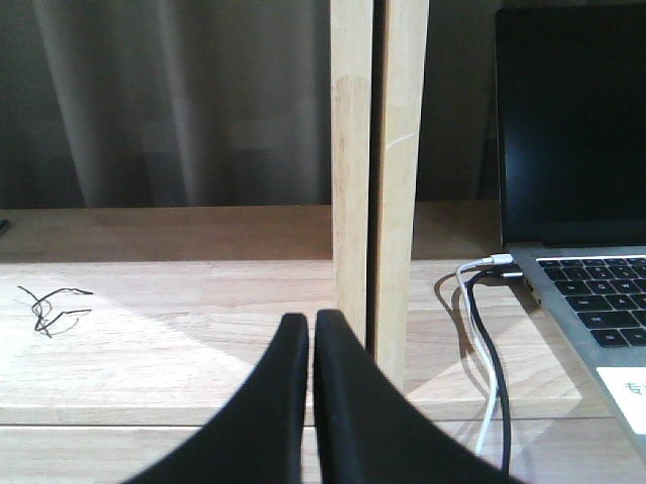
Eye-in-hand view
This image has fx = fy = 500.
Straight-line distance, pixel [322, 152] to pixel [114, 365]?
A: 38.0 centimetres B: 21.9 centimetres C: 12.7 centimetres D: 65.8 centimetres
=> A
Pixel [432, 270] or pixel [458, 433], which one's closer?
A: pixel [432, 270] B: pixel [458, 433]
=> B
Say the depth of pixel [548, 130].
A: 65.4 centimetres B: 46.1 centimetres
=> B
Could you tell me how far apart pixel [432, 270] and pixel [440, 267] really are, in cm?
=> 1.0 centimetres.
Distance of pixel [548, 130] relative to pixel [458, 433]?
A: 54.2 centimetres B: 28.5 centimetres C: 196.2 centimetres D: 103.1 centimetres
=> B
